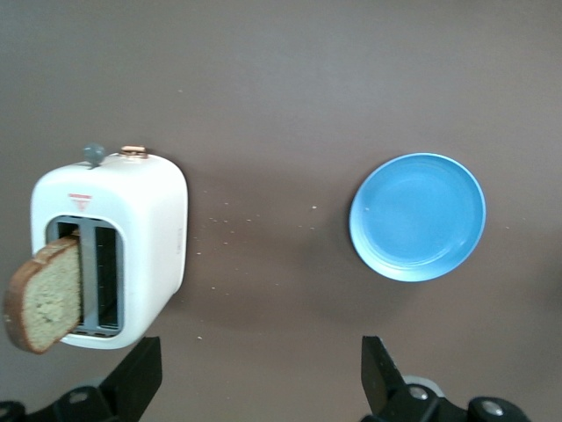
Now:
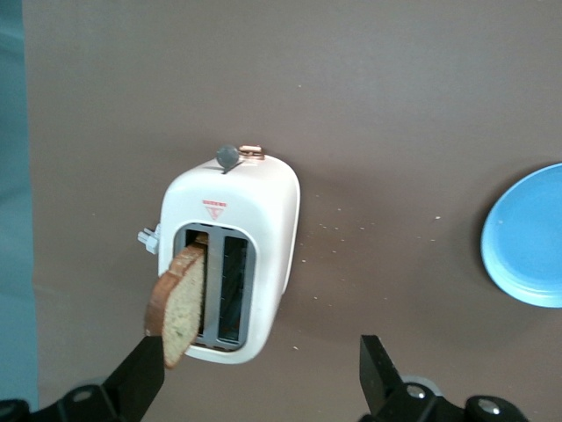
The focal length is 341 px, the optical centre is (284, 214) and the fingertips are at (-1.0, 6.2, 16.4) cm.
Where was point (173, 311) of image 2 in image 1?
[36, 297]
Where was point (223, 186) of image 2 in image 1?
[87, 180]
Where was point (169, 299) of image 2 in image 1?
[30, 284]
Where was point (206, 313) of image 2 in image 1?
[85, 301]
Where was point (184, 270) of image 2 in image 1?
[50, 258]
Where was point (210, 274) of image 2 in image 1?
[85, 264]
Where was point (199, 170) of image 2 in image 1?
[69, 166]
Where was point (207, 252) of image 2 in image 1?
[80, 243]
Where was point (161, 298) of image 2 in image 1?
[19, 284]
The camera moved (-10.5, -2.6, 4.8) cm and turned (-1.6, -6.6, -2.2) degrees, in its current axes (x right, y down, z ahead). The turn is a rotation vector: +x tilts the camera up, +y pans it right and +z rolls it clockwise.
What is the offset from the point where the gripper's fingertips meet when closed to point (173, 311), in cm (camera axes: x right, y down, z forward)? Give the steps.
Same point in image 1: (36, 297)
Lens distortion: small
Without the rotation = (36, 297) rotated by (1.6, 6.6, 2.2) degrees = (90, 273)
Shift in x = 90 - 173 = -83 px
Pixels from centre = 90 - 284 = -194 px
Depth = (focal length · move right - pixels from centre · move ahead) / shift = (341 · (-10.5) - (-194) · 4.8) / (-83) = (-3580.5 - (-931.2)) / (-83) = -2649.3 / (-83) = 31.9 cm
Right of the camera = (x - centre x) · depth / focal length = (173 - 284) · 31.9 / 341 = -10.4 cm
Down from the camera = (y - centre y) · depth / focal length = (311 - 214) · 31.9 / 341 = 9.1 cm
Offset = (right, down, depth) - fingertips = (-10.4, 9.1, 31.9) - (-1.0, 6.2, 16.4) = (-9.4, 2.9, 15.5) cm
Between the fingers? no
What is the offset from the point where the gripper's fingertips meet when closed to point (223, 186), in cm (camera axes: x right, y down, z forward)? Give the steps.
Same point in image 1: (87, 180)
Lens distortion: small
Without the rotation = (87, 180) rotated by (1.6, 6.6, 2.2) degrees = (137, 166)
Shift in x = 137 - 223 = -86 px
Pixels from centre = 137 - 284 = -147 px
Depth = (focal length · move right - pixels from centre · move ahead) / shift = (341 · (-10.5) - (-147) · 4.8) / (-86) = (-3580.5 - (-705.6)) / (-86) = -2874.9 / (-86) = 33.4 cm
Right of the camera = (x - centre x) · depth / focal length = (223 - 284) · 33.4 / 341 = -6.0 cm
Down from the camera = (y - centre y) · depth / focal length = (186 - 214) · 33.4 / 341 = -2.7 cm
Offset = (right, down, depth) - fingertips = (-6.0, -2.7, 33.4) - (-1.0, 6.2, 16.4) = (-5.0, -8.9, 17.0) cm
Between the fingers? no
